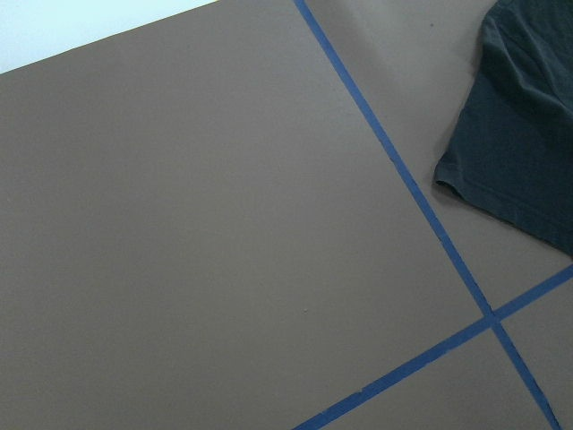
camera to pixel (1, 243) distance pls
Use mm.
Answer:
About 351 millimetres.
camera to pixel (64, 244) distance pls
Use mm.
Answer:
About 355 millimetres.
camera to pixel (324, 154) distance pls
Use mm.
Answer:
About 397 millimetres.
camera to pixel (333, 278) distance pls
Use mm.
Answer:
About 364 millimetres.
